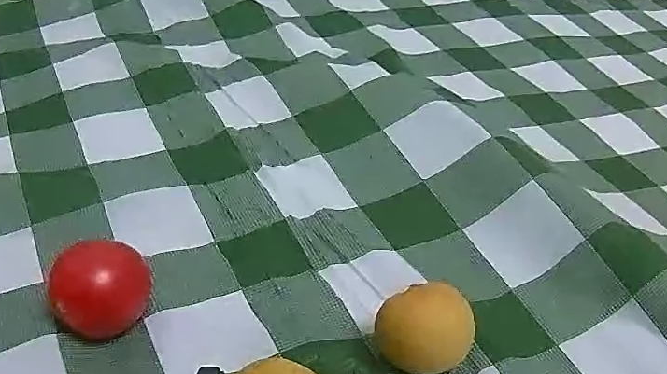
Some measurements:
Input: Which way, leftward or rightward in the camera's view, must the tomato located at (97, 288) be slid to knock into the yellow fruit located at (424, 325)? Format: JSON
Output: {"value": "rightward"}
Input: Would pulling the yellow fruit located at (424, 325) toward the tomato located at (97, 288) mean dragging it to the right in the image? Format: JSON
Output: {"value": "no"}
